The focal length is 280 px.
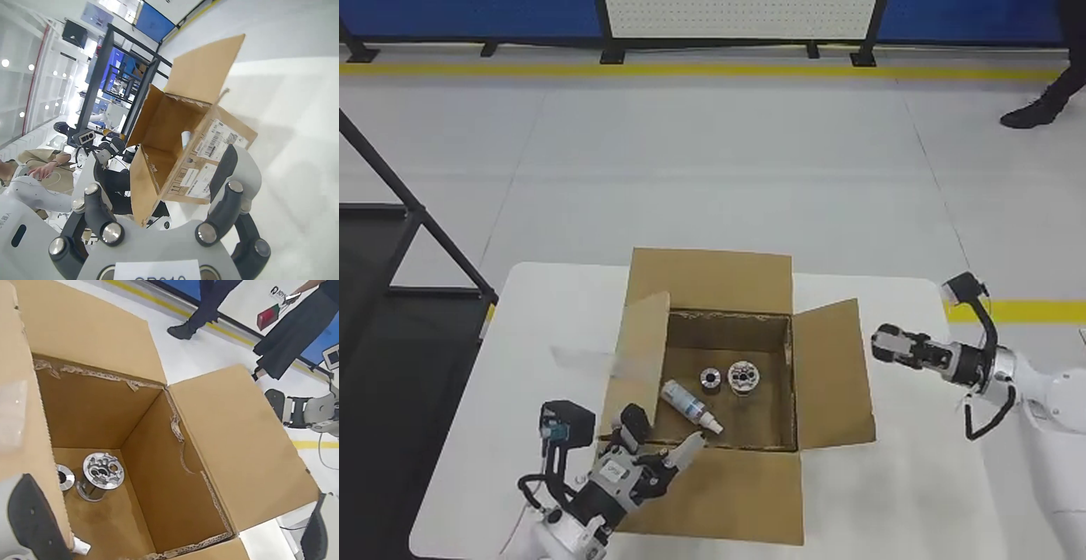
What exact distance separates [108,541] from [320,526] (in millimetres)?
340

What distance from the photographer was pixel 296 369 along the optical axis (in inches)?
167.16

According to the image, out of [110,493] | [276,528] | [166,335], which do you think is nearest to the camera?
[110,493]

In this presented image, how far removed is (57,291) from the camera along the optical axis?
0.37m

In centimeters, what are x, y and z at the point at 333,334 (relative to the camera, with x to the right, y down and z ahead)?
(231.8, -120.6, 416.9)

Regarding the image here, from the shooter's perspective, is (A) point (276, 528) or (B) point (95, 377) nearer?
(B) point (95, 377)

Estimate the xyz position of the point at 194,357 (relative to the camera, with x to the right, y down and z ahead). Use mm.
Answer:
(214, -513, 2531)

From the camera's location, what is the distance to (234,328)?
3603 millimetres

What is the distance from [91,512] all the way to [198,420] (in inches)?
7.87

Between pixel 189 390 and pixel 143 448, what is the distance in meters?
0.11

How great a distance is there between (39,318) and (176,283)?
9.224 feet

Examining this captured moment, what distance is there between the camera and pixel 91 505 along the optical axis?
0.40 metres

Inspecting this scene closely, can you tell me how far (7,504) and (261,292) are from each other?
366.3cm

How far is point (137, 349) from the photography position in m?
0.42

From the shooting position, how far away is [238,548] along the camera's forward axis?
0.28 meters

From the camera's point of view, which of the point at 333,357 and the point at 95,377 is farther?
the point at 333,357

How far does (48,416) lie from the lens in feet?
1.19

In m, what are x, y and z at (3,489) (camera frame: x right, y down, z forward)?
(-0.055, 0.023, 0.090)

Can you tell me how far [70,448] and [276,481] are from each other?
0.999 ft

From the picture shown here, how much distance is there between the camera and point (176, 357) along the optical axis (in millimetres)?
2354

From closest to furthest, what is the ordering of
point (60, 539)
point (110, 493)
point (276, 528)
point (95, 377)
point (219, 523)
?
point (60, 539) < point (219, 523) < point (95, 377) < point (110, 493) < point (276, 528)

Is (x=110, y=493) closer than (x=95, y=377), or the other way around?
(x=95, y=377)

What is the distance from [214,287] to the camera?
7.656ft
